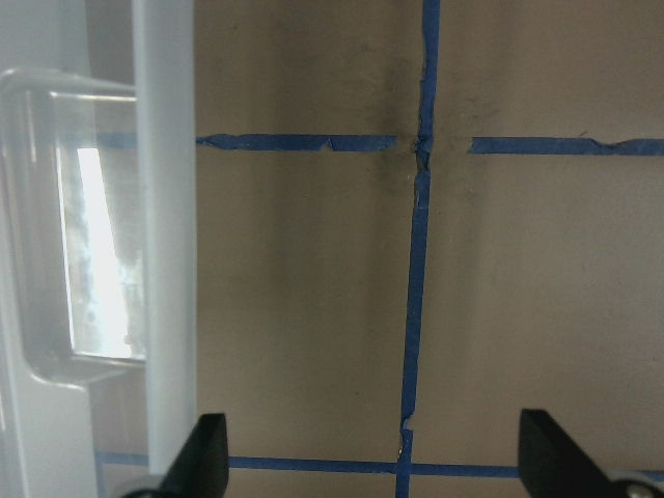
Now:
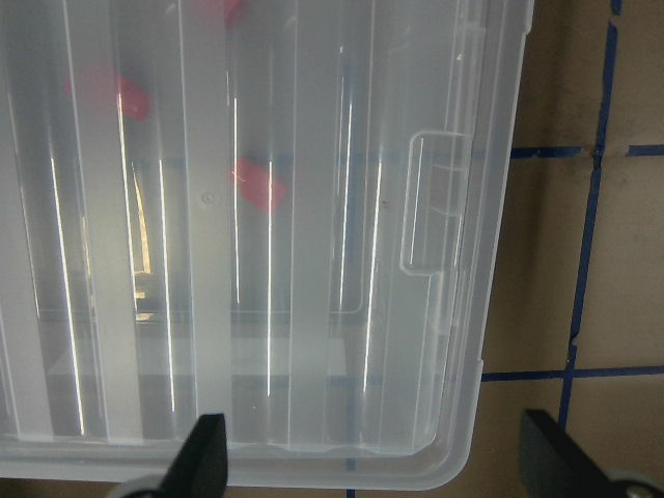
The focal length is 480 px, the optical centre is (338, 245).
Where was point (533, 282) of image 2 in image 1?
[340, 336]
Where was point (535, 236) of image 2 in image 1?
[336, 268]
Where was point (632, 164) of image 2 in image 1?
[479, 166]
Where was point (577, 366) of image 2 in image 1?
[414, 459]
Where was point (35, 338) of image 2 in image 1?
out of view
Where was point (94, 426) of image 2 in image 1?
out of view
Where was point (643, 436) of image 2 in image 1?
out of view
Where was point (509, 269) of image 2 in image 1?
[303, 315]
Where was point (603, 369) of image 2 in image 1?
[454, 466]
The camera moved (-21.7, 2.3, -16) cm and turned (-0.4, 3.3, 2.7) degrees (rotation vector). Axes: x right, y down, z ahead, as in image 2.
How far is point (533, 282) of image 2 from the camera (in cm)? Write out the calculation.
In image 1: (340, 336)
Lens distortion: small
Without the rotation = (340, 336) rotated by (0.4, -3.3, -2.7) degrees = (317, 333)
Shift in x = 317 − 533 = -216 px
Pixels from centre = 317 − 338 = -21 px
Depth = (focal length × move right − pixels from centre × move ahead) ÷ shift = (480 × (-21.7) − (-21) × (-16)) ÷ (-216) = (-10416 − 336) ÷ (-216) = -10752 ÷ (-216) = 49.8 cm
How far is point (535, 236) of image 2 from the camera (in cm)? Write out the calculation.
In image 1: (336, 268)
Lens distortion: small
Without the rotation = (336, 268) rotated by (0.4, -3.3, -2.7) degrees = (309, 265)
Shift in x = 309 − 535 = -226 px
Pixels from centre = 309 − 338 = -29 px
Depth = (focal length × move right − pixels from centre × move ahead) ÷ shift = (480 × (-21.7) − (-29) × (-16)) ÷ (-226) = (-10416 − 464) ÷ (-226) = -10880 ÷ (-226) = 48.1 cm
